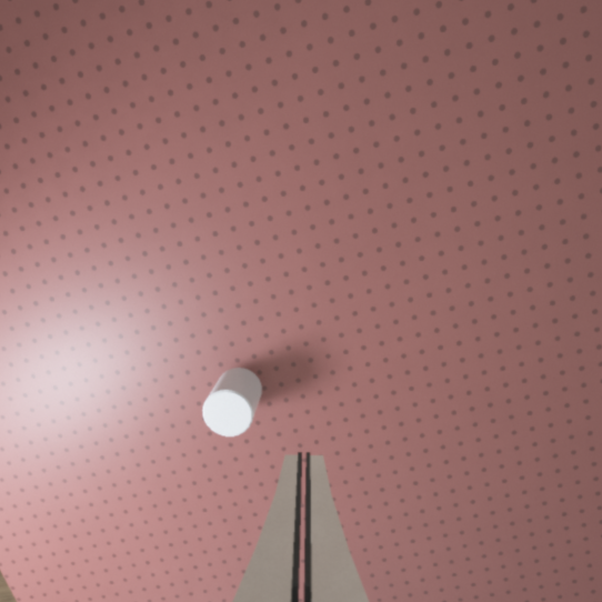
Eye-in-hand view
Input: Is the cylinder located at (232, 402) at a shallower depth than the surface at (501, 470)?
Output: yep
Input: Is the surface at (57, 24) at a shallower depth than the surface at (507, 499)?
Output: yep
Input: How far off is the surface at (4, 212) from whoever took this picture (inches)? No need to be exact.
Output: 16 inches
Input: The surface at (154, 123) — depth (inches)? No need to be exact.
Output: 14 inches
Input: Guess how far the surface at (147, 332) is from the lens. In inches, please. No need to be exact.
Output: 16 inches
